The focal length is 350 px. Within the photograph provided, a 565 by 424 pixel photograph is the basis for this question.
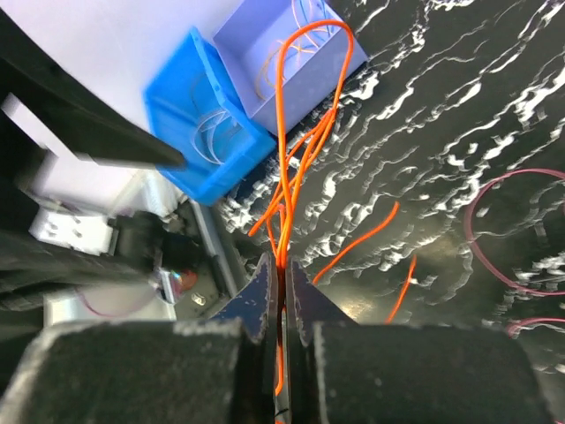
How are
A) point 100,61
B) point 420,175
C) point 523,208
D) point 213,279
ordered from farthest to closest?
point 100,61 > point 213,279 > point 420,175 > point 523,208

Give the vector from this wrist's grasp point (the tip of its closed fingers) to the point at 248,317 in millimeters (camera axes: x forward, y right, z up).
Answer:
(-68, -7, -4)

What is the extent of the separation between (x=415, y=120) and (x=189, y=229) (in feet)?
1.29

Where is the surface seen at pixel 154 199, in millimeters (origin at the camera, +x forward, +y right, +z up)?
(706, -270, 34)

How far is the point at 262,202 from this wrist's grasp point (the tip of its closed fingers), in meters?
0.37

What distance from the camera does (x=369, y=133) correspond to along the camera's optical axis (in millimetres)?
435

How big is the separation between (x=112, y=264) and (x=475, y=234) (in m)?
0.32

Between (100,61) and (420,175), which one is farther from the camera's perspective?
(100,61)

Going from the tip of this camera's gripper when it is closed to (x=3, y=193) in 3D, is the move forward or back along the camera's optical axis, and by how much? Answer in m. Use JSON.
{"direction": "forward", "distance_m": 0.027}

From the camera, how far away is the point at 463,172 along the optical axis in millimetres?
354

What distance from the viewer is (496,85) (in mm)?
354

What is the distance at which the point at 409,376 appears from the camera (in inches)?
1.21

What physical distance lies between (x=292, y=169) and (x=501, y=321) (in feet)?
1.02

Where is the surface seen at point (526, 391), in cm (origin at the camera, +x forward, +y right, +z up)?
(3.0, 2.1, -1.5)

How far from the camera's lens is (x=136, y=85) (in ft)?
2.11

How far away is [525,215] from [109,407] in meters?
0.37

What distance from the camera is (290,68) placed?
54.9cm

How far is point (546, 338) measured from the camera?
11.08 inches

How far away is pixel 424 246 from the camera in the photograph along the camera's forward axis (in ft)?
1.18

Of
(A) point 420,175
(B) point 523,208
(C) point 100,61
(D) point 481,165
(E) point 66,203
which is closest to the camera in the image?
(B) point 523,208

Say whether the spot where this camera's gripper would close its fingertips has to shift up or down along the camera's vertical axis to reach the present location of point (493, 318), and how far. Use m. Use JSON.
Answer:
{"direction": "down", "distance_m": 0.073}

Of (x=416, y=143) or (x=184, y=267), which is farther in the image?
(x=184, y=267)

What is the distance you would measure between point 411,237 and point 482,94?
0.17 metres

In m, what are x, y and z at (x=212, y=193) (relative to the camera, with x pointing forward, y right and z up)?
(0.534, -0.114, 0.034)

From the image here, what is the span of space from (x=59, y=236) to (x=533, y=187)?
52.6 cm

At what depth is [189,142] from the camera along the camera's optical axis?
1.997 feet

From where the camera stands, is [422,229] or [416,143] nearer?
[422,229]
